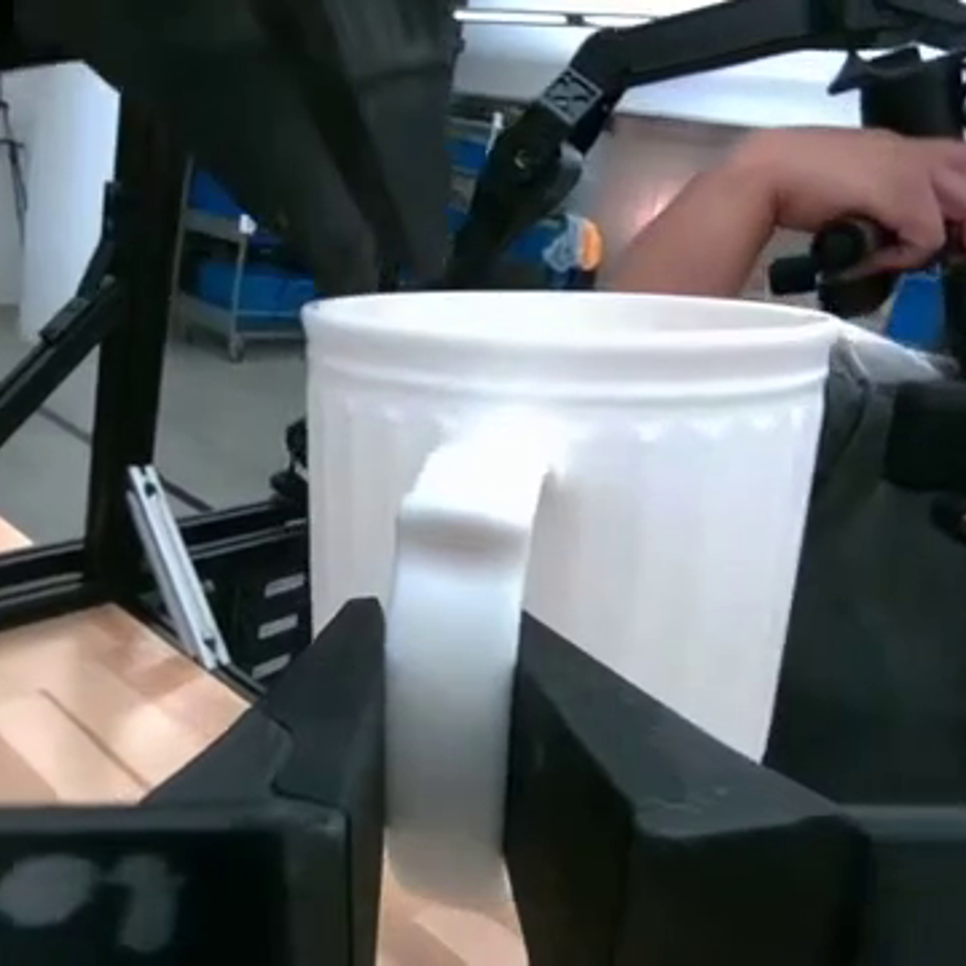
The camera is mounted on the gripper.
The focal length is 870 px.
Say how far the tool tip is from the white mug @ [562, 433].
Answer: Distance is 3.0 centimeters.
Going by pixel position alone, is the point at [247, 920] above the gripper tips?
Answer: No.
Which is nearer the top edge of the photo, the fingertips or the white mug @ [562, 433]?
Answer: The white mug @ [562, 433] is closer to the top edge than the fingertips.
